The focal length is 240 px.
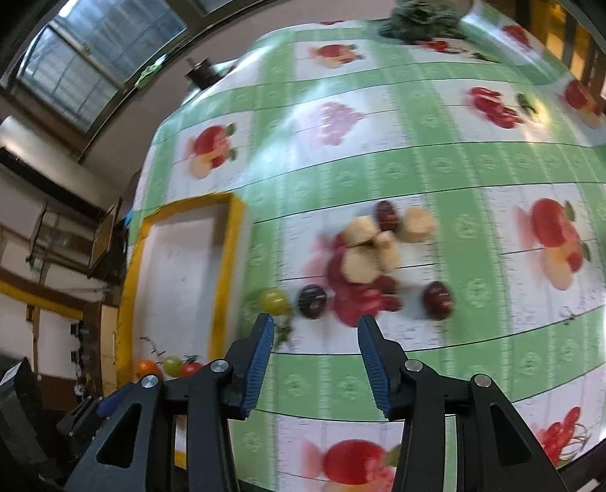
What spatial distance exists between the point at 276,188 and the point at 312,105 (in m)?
0.147

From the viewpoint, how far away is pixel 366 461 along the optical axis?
135 millimetres

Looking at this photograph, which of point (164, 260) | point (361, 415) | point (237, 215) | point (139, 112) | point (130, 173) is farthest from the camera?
point (130, 173)

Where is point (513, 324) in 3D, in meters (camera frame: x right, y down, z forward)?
(0.167, 0.061, 0.131)

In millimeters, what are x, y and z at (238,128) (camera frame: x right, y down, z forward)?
(-97, -175, 324)

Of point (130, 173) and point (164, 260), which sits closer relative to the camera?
point (164, 260)

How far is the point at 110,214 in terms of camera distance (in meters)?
1.236

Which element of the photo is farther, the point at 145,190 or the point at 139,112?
the point at 139,112

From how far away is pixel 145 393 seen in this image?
0.057 m

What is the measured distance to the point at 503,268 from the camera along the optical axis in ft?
0.492

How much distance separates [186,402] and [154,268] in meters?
0.294

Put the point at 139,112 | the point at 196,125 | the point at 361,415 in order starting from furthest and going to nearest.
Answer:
the point at 139,112
the point at 196,125
the point at 361,415

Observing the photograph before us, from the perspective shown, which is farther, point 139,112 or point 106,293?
point 106,293

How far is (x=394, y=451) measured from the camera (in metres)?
0.131

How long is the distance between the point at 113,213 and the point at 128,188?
19.7 centimetres

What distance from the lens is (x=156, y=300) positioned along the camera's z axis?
28.0 centimetres

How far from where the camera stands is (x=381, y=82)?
279 mm

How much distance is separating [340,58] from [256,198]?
1.009ft

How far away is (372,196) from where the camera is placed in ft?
0.723

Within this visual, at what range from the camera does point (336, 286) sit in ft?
0.670

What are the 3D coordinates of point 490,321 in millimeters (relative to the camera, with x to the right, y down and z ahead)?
(147, 58, 141)

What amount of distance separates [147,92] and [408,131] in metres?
1.475

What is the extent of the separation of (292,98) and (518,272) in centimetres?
36.8
